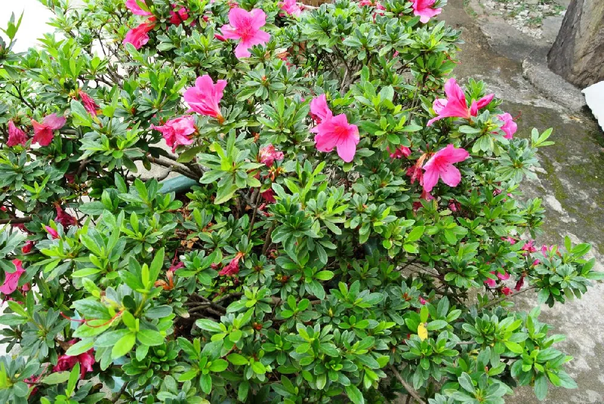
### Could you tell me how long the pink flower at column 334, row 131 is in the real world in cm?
8.5

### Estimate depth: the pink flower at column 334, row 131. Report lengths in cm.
63.6

